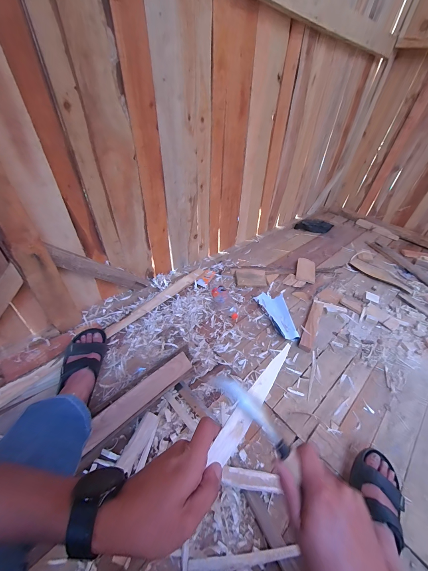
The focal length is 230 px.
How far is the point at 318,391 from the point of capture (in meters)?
0.786

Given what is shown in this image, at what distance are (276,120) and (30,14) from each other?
0.946 metres

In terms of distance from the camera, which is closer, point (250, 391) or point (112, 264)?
point (250, 391)

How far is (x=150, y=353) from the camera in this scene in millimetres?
815

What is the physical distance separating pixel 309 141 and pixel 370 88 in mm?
629

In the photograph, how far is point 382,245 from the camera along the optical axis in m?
1.559

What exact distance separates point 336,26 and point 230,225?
3.080 feet

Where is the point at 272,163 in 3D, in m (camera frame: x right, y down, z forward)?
(0.306, -0.643, 1.233)

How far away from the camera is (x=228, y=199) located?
1.126 metres

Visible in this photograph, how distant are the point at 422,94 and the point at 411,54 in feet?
0.761

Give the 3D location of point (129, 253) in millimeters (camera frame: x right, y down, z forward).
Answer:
(-327, -123, 904)

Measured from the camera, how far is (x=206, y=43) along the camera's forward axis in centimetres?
71.7

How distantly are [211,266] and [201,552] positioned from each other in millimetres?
973

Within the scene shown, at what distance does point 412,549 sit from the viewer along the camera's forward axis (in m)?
0.533

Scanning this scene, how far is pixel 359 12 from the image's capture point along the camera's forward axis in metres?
1.069

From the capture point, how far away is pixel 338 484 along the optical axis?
0.237m

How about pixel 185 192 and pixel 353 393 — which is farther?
pixel 185 192

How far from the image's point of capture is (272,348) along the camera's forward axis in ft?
2.961

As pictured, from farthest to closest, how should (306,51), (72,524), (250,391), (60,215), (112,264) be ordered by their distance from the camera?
(306,51)
(112,264)
(60,215)
(250,391)
(72,524)

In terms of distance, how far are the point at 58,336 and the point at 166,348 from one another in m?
0.370

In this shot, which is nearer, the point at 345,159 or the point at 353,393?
the point at 353,393

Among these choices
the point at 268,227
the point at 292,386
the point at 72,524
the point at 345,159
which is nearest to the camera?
the point at 72,524

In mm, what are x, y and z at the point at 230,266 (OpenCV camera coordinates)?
(88, -101, 1240)
